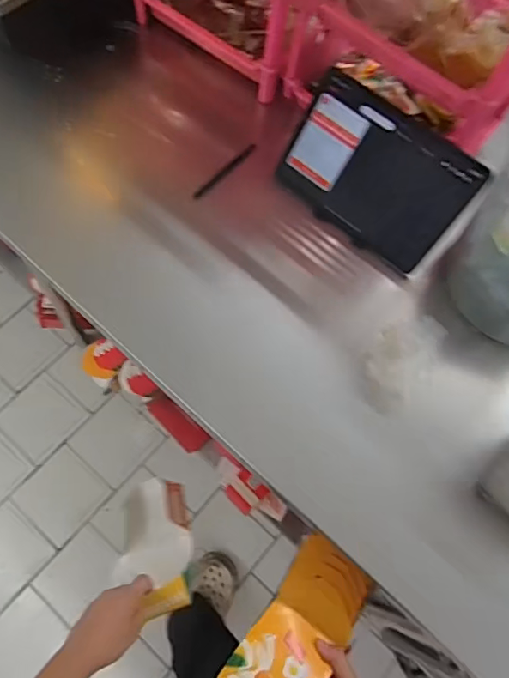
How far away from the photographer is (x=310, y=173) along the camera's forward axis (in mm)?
742

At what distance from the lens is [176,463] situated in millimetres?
1408

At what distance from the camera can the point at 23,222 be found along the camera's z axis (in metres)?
1.204

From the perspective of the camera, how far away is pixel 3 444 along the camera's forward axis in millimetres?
1413

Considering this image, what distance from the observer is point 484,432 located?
0.788 metres

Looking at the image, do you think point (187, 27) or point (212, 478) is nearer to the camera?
point (187, 27)

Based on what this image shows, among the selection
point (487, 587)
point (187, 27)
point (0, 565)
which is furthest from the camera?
point (0, 565)

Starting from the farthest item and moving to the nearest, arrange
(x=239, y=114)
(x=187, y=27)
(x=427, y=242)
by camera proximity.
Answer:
(x=239, y=114)
(x=187, y=27)
(x=427, y=242)

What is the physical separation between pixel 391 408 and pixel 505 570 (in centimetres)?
22.3

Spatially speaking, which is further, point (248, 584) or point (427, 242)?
point (248, 584)

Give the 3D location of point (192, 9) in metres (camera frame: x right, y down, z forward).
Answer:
(-0.105, -0.557, 0.857)

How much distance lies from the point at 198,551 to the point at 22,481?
21.13 inches

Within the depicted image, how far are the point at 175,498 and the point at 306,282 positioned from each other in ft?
1.267

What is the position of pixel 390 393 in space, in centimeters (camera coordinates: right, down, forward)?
(17.1, 6.9, 64.9)

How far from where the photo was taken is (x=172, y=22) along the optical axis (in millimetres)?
835

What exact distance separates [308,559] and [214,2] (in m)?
0.922

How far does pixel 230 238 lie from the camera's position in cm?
76.5

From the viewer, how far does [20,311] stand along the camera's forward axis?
152.4cm

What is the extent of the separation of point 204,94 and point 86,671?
95.6 centimetres

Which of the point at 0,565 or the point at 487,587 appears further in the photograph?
the point at 0,565

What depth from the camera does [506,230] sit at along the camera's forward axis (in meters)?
0.575

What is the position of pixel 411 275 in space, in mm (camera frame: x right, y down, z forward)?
(225, -92, 743)

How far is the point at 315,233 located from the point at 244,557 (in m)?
0.943
